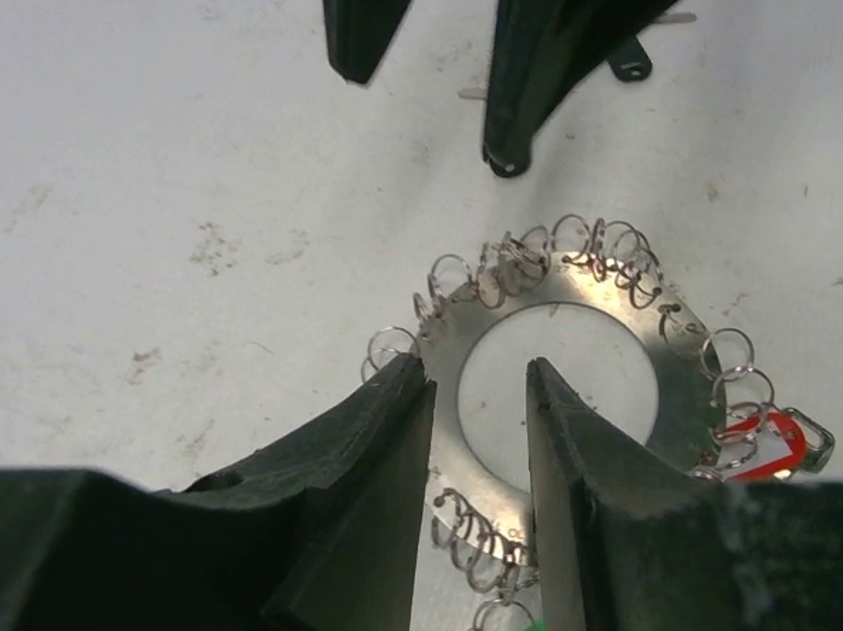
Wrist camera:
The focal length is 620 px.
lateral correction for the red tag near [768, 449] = right
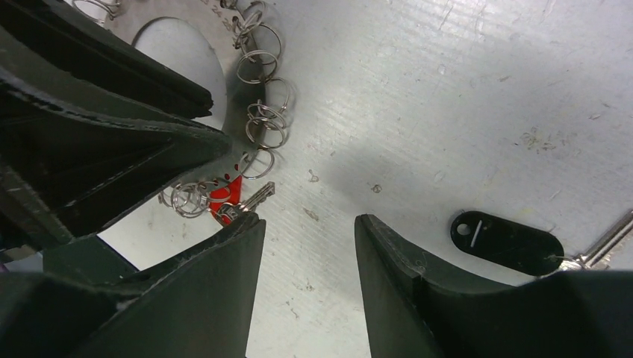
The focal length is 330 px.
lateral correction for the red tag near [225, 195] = left
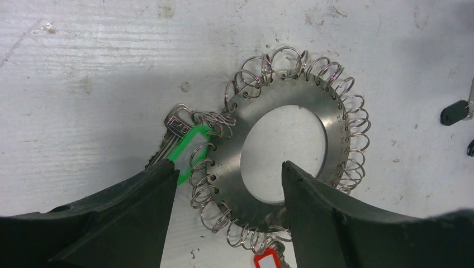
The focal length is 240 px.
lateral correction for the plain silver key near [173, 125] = left
